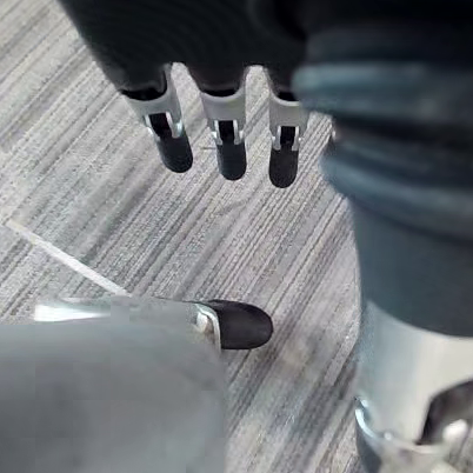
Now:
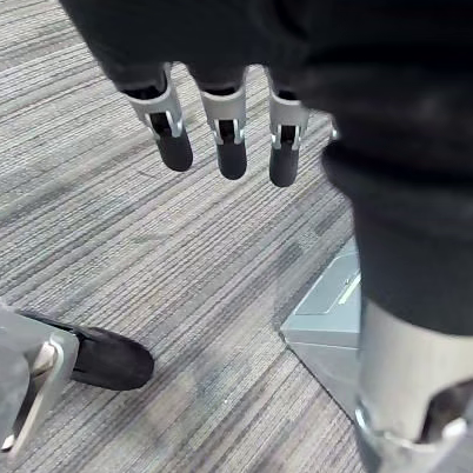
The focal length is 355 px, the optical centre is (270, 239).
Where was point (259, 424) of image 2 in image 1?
hidden
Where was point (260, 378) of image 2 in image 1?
hidden
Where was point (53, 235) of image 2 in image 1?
[152, 230]
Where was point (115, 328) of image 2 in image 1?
[229, 296]
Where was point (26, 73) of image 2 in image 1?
[78, 91]
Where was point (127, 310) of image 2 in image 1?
[234, 277]
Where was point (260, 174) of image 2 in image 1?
hidden
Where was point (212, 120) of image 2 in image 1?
on the gripper
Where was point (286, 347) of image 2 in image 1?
hidden
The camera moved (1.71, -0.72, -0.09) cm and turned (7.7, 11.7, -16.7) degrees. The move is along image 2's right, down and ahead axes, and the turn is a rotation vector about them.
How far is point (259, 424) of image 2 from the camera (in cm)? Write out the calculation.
In image 1: hidden, so can't triangulate
Depth by eye ≈ 54.9 cm
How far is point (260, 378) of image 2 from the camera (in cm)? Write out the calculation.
In image 1: hidden, so can't triangulate
Depth by eye ≈ 56.4 cm
